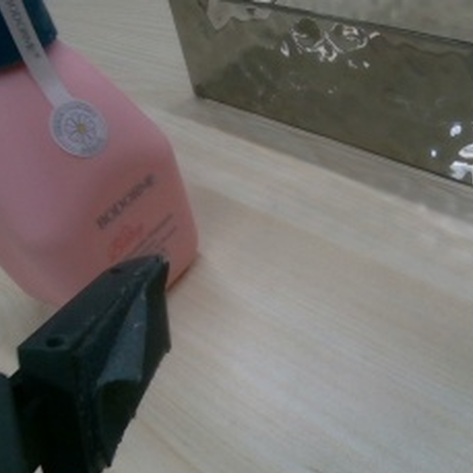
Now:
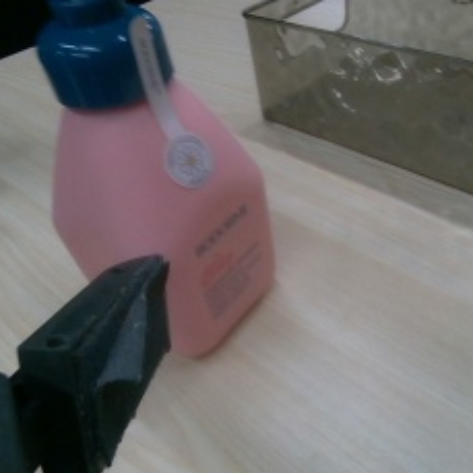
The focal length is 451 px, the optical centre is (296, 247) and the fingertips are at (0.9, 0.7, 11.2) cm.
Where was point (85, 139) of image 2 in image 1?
out of view
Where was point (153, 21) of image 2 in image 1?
out of view
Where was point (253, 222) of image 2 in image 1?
[163, 192]
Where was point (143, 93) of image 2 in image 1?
[19, 56]
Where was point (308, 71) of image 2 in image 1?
[233, 44]
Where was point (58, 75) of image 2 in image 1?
out of view
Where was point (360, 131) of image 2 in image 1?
[289, 103]
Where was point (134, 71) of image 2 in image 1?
[5, 32]
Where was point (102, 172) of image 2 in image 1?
out of view
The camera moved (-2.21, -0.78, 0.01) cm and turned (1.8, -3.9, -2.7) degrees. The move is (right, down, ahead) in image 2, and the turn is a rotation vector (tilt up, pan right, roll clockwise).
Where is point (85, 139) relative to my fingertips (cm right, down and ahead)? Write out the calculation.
In image 1: out of view, so can't triangulate
Depth by eye ≈ 14.0 cm
Right of the camera = (x - centre x) × depth / focal length = (85 - 296) × 14.0 / 451 = -6.5 cm
Down from the camera = (y - centre y) × depth / focal length = (139 - 247) × 14.0 / 451 = -3.4 cm
From the fingertips = (right, down, depth) - fingertips = (-6.5, -3.4, 14.0) - (0.9, 0.7, 11.2) = (-7.4, -4.1, 2.8) cm
Would the fingertips close on that exact spot? no
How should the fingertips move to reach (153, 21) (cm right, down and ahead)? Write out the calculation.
In image 1: out of view, so can't triangulate
Depth by eye ≈ 13.3 cm
Right of the camera = (x - centre x) × depth / focal length = (153 - 296) × 13.3 / 451 = -4.2 cm
Down from the camera = (y - centre y) × depth / focal length = (21 - 247) × 13.3 / 451 = -6.7 cm
From the fingertips = (right, down, depth) - fingertips = (-4.2, -6.7, 13.3) - (0.9, 0.7, 11.2) = (-5.1, -7.4, 2.1) cm
Would the fingertips close on that exact spot? no
